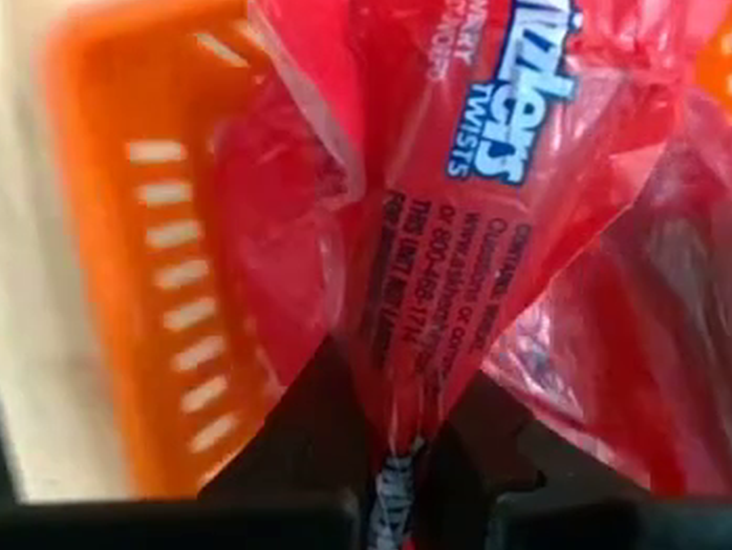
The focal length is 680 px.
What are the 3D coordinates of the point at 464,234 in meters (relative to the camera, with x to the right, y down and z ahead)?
(0.009, -0.004, 0.065)

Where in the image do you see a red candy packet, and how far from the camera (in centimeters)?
[462,118], 6.2 centimeters

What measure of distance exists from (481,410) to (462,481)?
0.011 metres

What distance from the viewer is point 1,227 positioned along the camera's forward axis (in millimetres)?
165

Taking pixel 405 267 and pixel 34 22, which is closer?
pixel 405 267

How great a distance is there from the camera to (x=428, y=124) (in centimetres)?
6.2

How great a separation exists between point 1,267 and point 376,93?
0.454ft

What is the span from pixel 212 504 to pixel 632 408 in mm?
93

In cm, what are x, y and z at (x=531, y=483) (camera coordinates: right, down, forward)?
(1.5, 1.9, 6.3)

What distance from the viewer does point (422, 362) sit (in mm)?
73

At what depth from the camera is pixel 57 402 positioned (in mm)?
171

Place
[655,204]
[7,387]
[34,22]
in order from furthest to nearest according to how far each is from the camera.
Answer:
[7,387] > [34,22] > [655,204]

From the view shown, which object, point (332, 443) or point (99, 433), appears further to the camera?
point (99, 433)

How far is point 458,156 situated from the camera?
0.063m

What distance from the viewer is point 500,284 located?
0.222 feet

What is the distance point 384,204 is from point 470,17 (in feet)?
0.061

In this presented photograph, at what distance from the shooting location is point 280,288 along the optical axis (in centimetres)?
10.0

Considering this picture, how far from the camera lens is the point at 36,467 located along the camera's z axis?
0.579 feet
